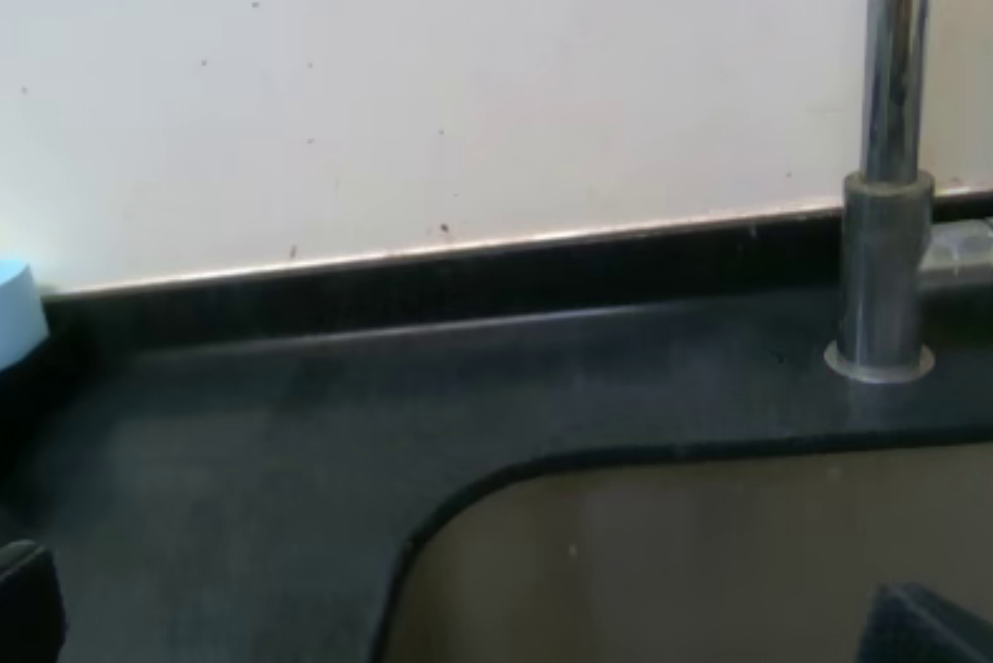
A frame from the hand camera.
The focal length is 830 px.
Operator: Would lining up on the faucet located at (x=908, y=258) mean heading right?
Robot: Yes.
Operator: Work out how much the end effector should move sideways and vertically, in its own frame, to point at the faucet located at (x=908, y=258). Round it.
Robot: Right by 0.20 m, down by 0.08 m.
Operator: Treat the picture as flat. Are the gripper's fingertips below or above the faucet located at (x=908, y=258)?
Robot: Below.
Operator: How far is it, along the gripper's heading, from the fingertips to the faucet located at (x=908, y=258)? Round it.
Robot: 0.27 m.
